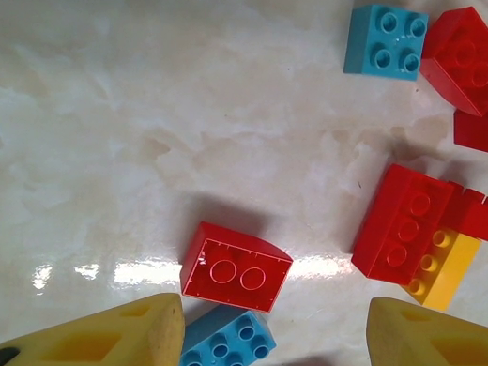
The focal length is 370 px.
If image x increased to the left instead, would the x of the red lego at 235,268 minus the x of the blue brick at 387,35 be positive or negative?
positive
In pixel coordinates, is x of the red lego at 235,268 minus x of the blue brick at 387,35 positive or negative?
negative
